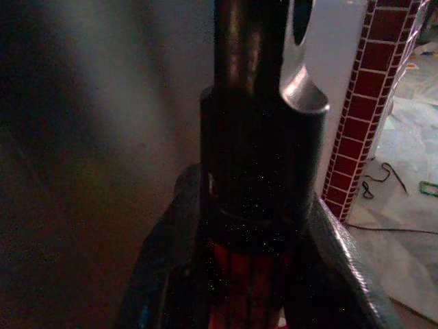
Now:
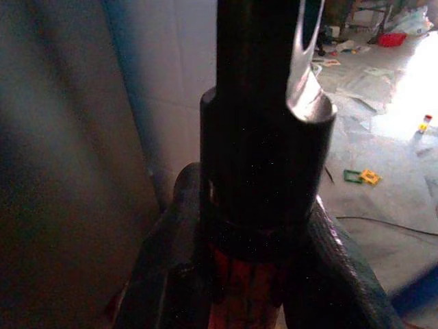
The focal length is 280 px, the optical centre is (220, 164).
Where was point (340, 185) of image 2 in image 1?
[415, 197]
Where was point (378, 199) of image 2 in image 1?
out of view
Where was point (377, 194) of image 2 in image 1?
out of view
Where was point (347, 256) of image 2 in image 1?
on the gripper
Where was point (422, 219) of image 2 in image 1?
out of view
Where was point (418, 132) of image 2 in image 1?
out of view
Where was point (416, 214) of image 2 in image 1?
out of view
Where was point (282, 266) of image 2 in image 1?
on the gripper
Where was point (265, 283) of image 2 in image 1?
on the gripper
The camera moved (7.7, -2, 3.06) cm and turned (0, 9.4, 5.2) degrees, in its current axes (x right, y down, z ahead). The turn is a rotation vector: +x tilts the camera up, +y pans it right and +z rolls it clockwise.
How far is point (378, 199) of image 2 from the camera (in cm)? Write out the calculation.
Same point in image 1: out of view, so can't triangulate
Estimated depth ≈ 103.4 cm
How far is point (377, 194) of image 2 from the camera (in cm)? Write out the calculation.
Same point in image 1: out of view, so can't triangulate
Estimated depth ≈ 105.2 cm
